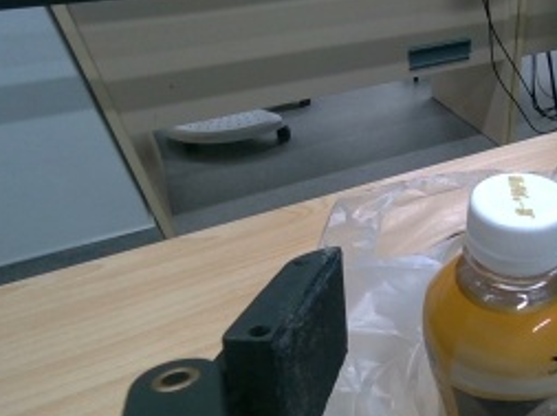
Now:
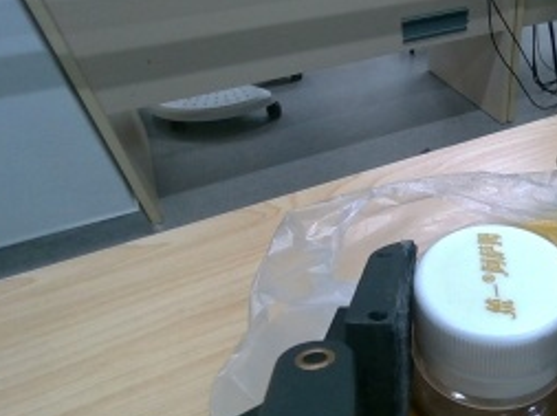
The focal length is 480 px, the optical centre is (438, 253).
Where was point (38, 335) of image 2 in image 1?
[111, 310]
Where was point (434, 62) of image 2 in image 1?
[438, 89]
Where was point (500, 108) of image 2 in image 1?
[501, 133]
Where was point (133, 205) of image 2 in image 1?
[149, 221]
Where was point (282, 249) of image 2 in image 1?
[338, 223]
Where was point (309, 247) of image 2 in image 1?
[357, 224]
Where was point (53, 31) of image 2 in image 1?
[86, 58]
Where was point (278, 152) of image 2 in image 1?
[287, 173]
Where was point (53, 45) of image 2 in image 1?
[85, 70]
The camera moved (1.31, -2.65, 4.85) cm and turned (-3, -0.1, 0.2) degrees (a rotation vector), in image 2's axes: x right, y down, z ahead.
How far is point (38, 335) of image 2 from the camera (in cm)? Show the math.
Match in image 1: (111, 310)
Lens distortion: small
Corrected for the turn = (111, 310) rotated by (3, 0.1, -0.2) degrees = (114, 286)
Disparity in x = 114 - 38 = 76 px
Pixels from centre = 114 - 438 = -324 px
Depth = (focal length * move right - pixels from centre * move ahead) / disparity = (480 * 1.31 - (-324) * 4.85) / 76 = (628.8 - (-1571.4)) / 76 = 2200.2 / 76 = 28.9 cm
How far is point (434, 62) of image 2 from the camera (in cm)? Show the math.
Match in image 1: (438, 89)
Lens distortion: small
Corrected for the turn = (438, 89) rotated by (3, 0.1, -0.2) degrees = (438, 60)
Disparity in x = 438 - 434 = 4 px, too small to triangulate
Estimated depth: about 197.8 cm
